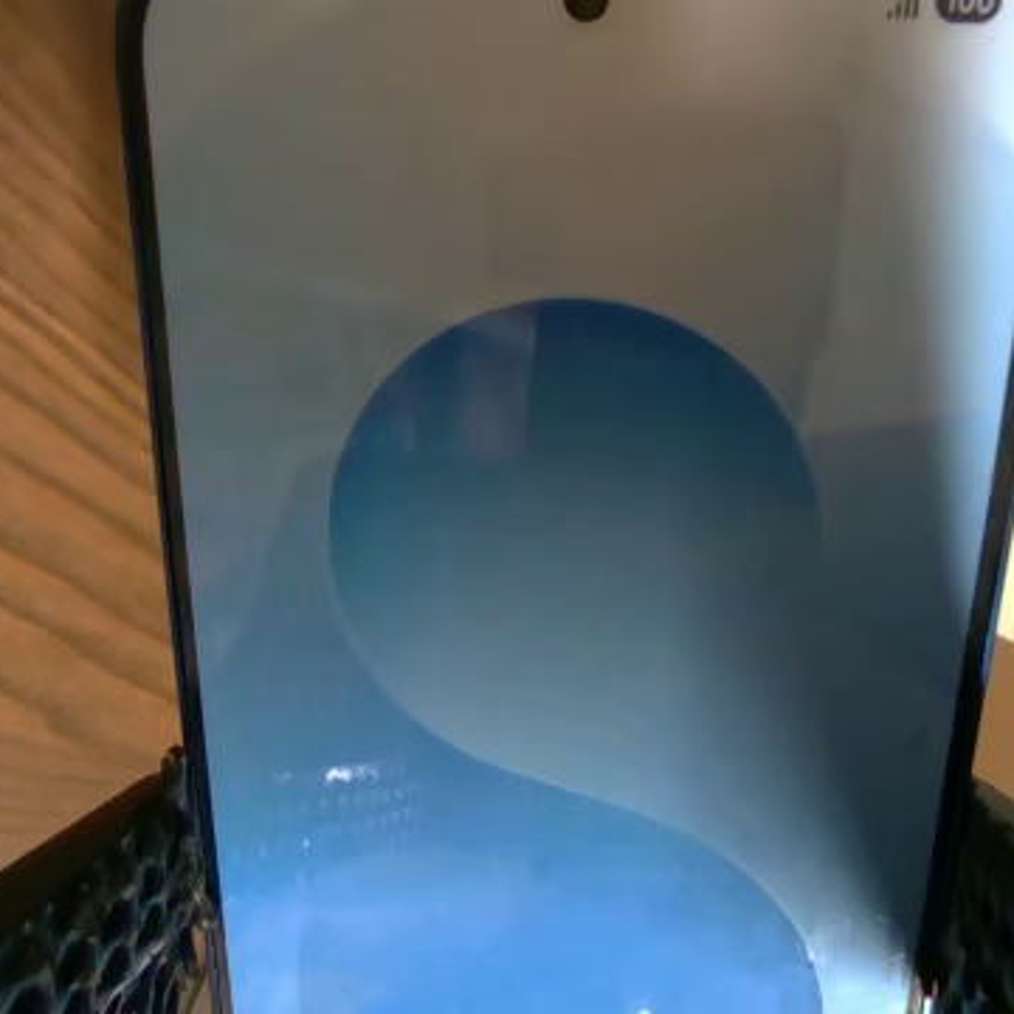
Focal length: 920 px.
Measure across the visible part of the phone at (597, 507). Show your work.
Physical size ~ 7.4 cm
Opposite edges: (161, 507), (1012, 507)
Size in the image = 1012 - 161 = 851 px
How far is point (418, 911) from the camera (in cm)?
9.1
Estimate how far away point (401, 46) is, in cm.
6.8
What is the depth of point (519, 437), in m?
0.08
